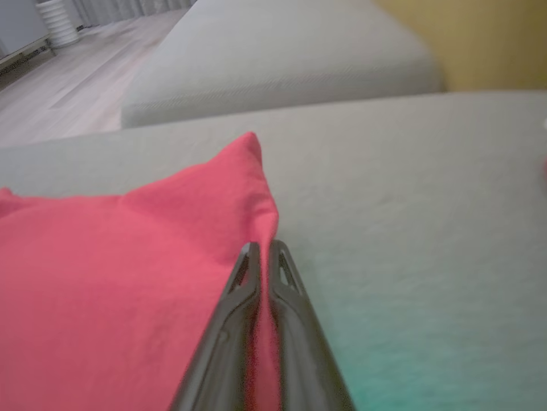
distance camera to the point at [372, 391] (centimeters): 9.9
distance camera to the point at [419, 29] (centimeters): 58.2
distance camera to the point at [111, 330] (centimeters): 11.1
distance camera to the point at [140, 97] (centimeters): 46.5
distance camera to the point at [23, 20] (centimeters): 206.3
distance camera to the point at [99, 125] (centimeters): 123.1
